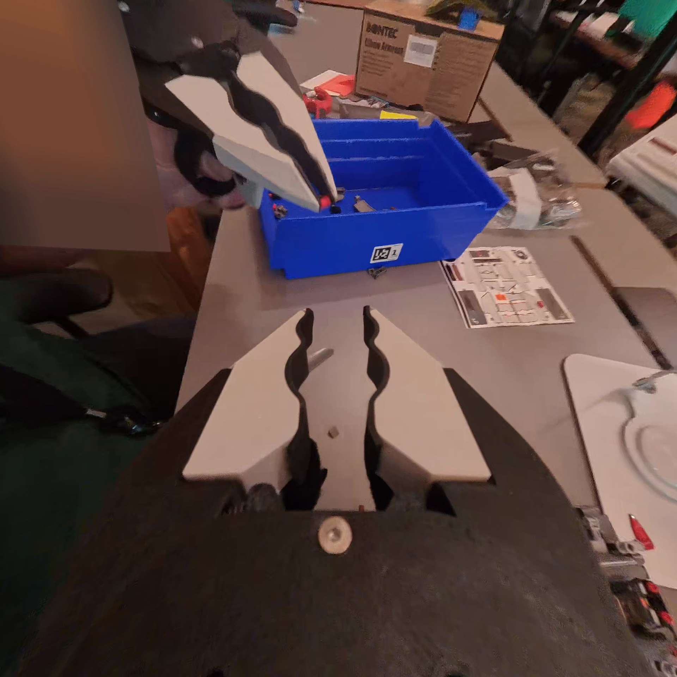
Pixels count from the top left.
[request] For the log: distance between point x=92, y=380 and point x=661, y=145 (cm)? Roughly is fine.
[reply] 55
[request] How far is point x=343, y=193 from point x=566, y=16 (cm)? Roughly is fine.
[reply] 270
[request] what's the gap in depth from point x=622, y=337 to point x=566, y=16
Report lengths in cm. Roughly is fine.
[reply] 144
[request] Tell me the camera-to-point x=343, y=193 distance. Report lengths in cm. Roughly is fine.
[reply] 48
